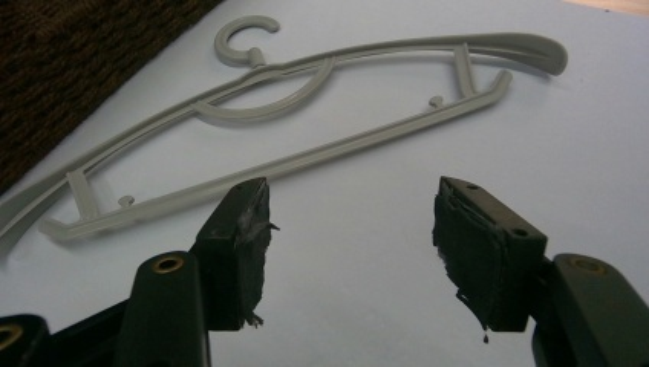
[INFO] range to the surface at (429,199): 21.6 centimeters
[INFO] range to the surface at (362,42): 29.4 centimeters
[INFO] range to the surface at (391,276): 19.6 centimeters
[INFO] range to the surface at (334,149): 23.8 centimeters
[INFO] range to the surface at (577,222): 19.9 centimeters
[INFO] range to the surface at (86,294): 21.0 centimeters
